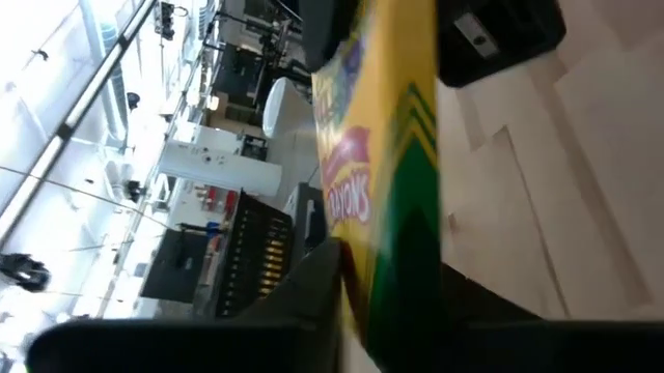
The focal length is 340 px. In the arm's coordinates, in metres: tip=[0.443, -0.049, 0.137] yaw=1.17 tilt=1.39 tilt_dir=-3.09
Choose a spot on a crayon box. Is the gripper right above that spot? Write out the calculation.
Crayon box: at (389, 177)
Going straight down, the gripper lands: right of the image
Gap right in the image: about 0.046 m (as if seen from straight overhead; perspective puts the point's pixel left of the landing spot)
Gap up in the image: about -0.017 m
Image right, in the arm's axes = (cos(yaw), sin(yaw)) = (cos(1.17), sin(1.17)) = (0.390, 0.921)
Image up, in the arm's axes = (-sin(yaw), cos(yaw)) = (-0.921, 0.390)
Move = gap right * image right + gap up * image up = 0.046 * (0.390, 0.921) + (-0.017) * (-0.921, 0.390) = (0.034, 0.036) m
Target = tip + move = (0.443, -0.049) + (0.034, 0.036) = (0.477, -0.013) m
Distance to move = sqrt(0.034^2 + 0.036^2) = 0.050 m
Lined up (within 0.02 m)? 0.050 >= 0.02, so no
